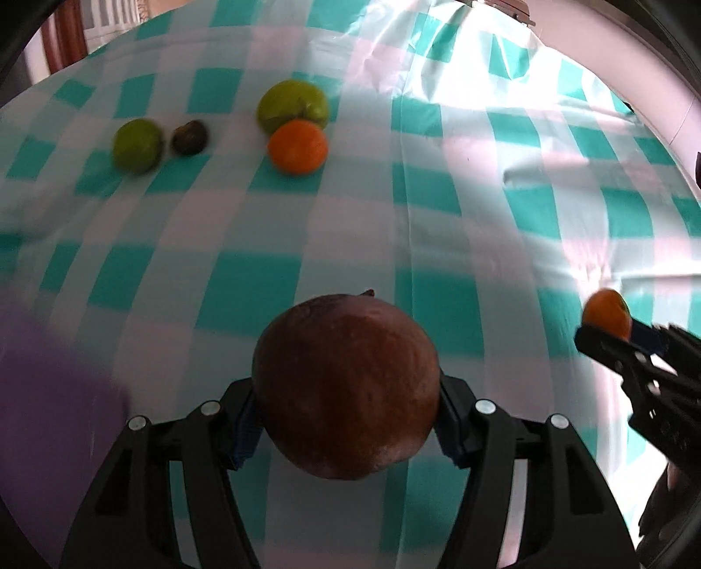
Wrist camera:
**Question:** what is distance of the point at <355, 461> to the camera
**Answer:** 62mm

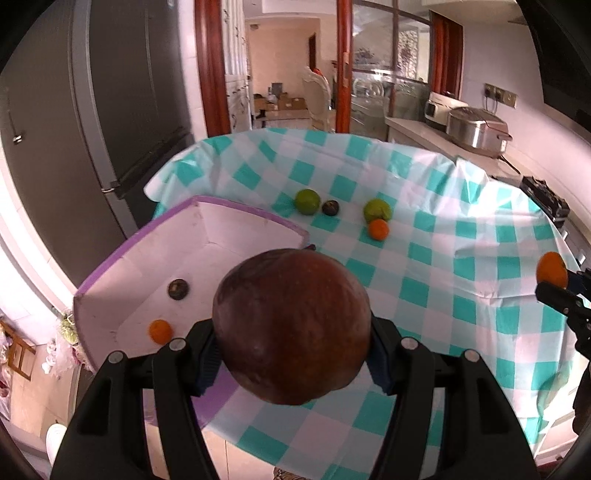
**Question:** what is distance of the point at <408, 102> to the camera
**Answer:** 1293mm

